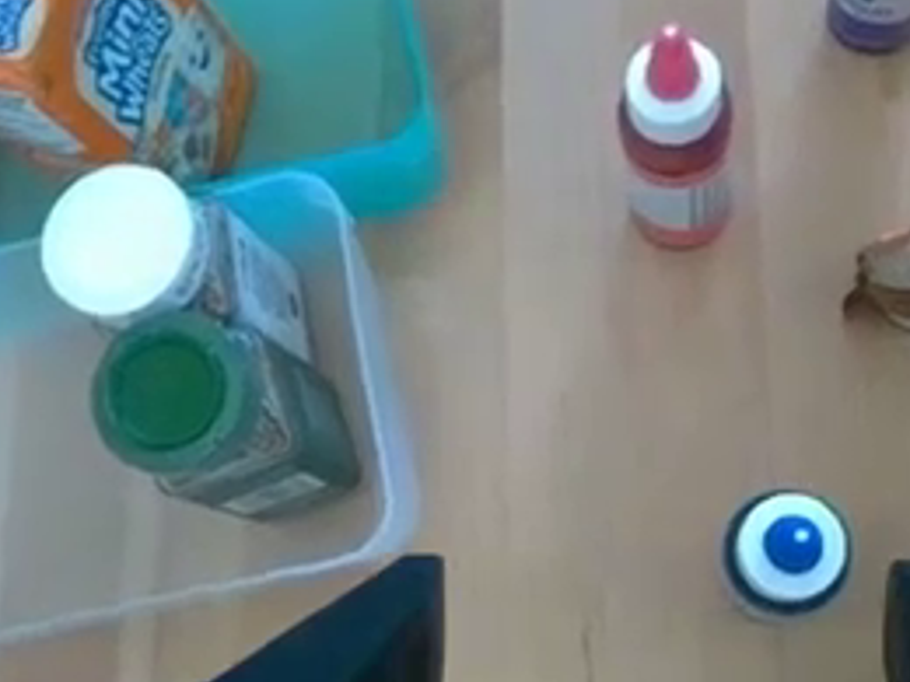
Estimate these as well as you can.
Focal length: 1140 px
(1) Which way, left or right, should you tell someone standing behind the camera and facing the same way to turn so the green jar is straight ahead?
Solution: left
(2) Someone sharing the camera's viewpoint is told to glance toward the green jar. With 12 o'clock straight ahead, should they glance nearer 9 o'clock or 3 o'clock?
Solution: 9 o'clock
(3) Which half of the picture would contain the small red-capped bottle at pixel <673, 113>, right or left, after a flip that keeps the left and right edges where they are?
Solution: right
